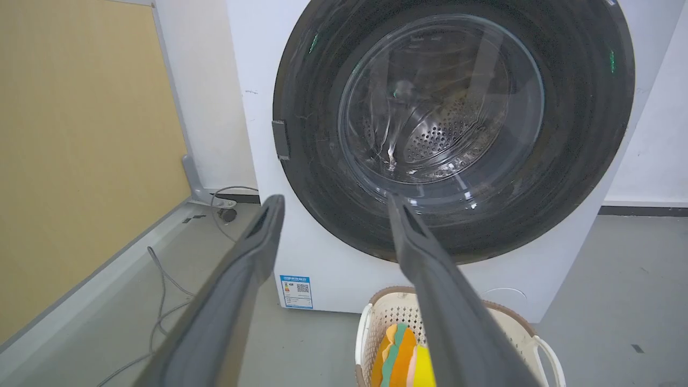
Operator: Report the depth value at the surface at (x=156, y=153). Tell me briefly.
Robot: Close to 89.0 centimeters.
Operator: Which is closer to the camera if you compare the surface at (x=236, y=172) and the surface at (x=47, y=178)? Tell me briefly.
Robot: That would be the surface at (x=47, y=178).
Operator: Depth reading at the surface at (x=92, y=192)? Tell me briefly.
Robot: Maybe 68.9 centimeters.
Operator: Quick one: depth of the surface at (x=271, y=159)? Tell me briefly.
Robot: I'd estimate 45.2 centimeters.
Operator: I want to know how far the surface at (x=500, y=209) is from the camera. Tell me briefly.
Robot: Approximately 42.4 centimeters.
